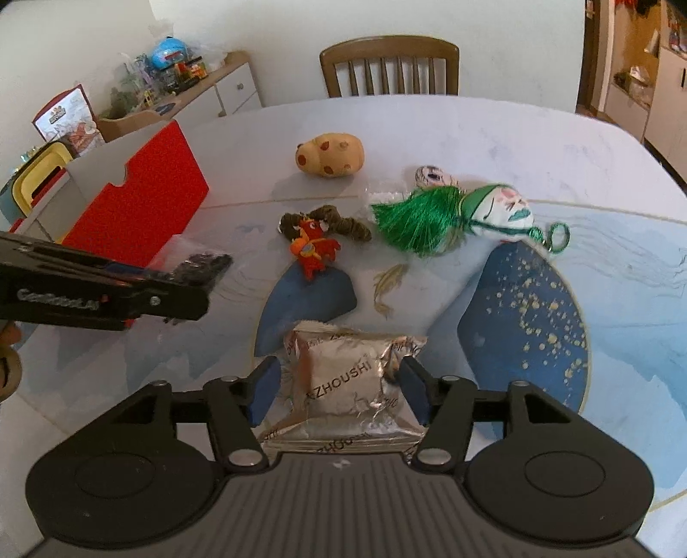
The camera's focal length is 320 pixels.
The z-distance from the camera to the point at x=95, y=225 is 21.0 cm.
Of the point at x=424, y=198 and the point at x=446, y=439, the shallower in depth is the point at x=446, y=439.
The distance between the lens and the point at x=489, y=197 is 22.2 cm.
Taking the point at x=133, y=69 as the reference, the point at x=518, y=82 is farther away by 20.9 cm.
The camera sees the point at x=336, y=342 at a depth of 14.0 cm.
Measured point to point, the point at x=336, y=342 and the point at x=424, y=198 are 15.1 cm apart.
